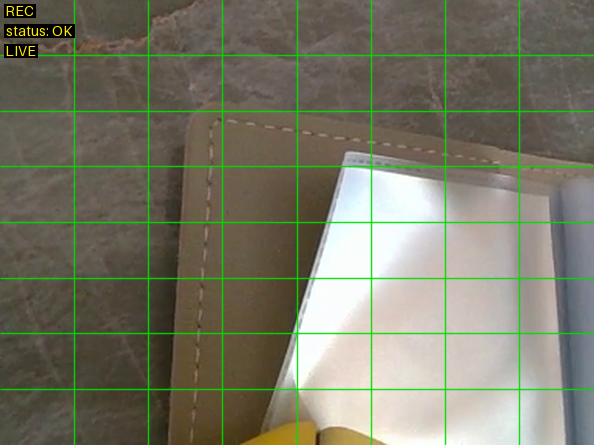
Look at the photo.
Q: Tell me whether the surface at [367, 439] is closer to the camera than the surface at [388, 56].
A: Yep
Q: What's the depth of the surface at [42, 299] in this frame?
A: Approximately 90mm
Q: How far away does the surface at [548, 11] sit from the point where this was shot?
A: Approximately 131mm
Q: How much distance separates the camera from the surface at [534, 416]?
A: Approximately 109mm
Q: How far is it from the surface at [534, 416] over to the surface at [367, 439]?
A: Approximately 42mm
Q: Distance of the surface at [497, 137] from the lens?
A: Approximately 121mm
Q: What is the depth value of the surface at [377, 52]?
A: Approximately 115mm
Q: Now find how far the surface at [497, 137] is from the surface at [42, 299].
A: Approximately 89mm
